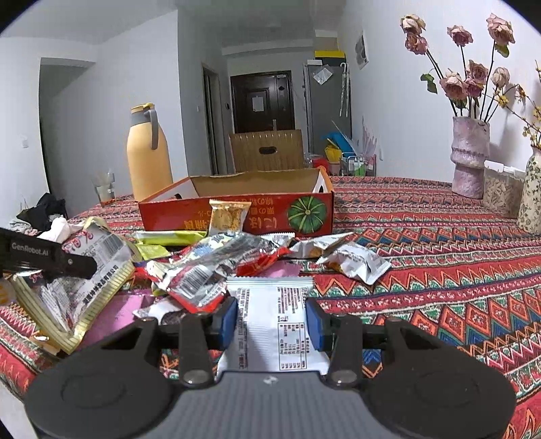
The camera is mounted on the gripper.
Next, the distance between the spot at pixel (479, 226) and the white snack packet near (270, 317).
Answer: 49.5 cm
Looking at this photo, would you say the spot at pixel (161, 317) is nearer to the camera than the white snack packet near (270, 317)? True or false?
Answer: false
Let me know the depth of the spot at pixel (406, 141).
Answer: 126.4 cm
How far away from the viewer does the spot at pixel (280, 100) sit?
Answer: 426.1 cm
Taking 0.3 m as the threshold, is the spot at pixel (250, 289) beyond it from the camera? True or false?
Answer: false
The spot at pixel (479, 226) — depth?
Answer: 37.9 cm
